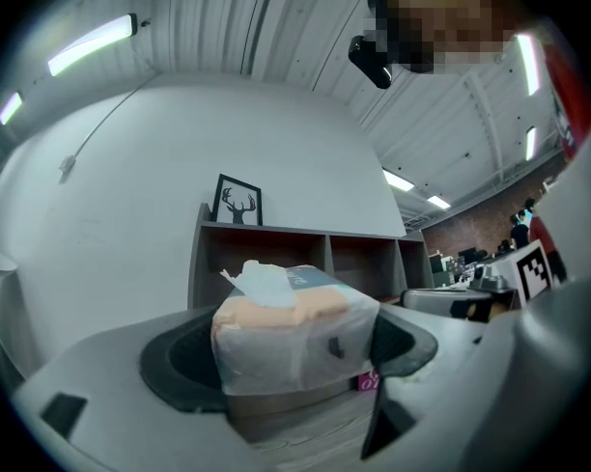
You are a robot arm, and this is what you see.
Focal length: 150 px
Let me know how far beyond the surface at (314, 254) the surface at (334, 157) sits along the viewing direction.
[A] 15.8 cm
[B] 137.5 cm
[C] 66.8 cm
[D] 32.5 cm

[D]

Say which is nearer to the lens: the surface at (234, 269) or the surface at (334, 268).
[A] the surface at (234, 269)
[B] the surface at (334, 268)

[A]

Estimate the camera's range to the surface at (299, 254).
[A] 47.2 cm
[B] 28.5 cm

[A]

Find the distance between the surface at (190, 179) and the camera.
[A] 21.2 cm
[B] 43.9 cm

[B]

